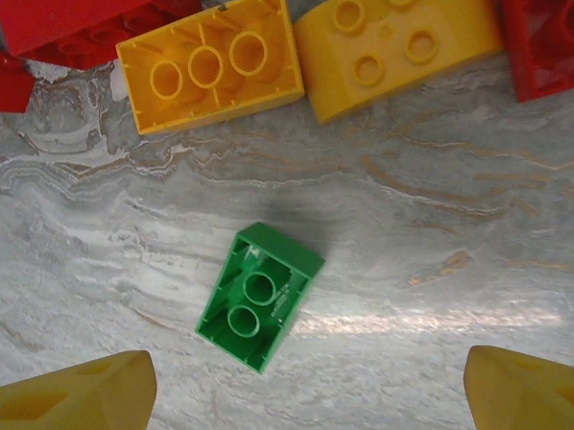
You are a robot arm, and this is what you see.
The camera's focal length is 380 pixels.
### To push the yellow brick at (221, 64) toward the red lego at (71, 31), should I put my hand on the left or right side of the yellow brick at (221, 64), as seen from the camera?
right

### Suppose the red lego at (71, 31) leans over sideways onto the yellow brick at (221, 64). Which side of the red lego at (71, 31) should be propped, right or left, camera's view?
right

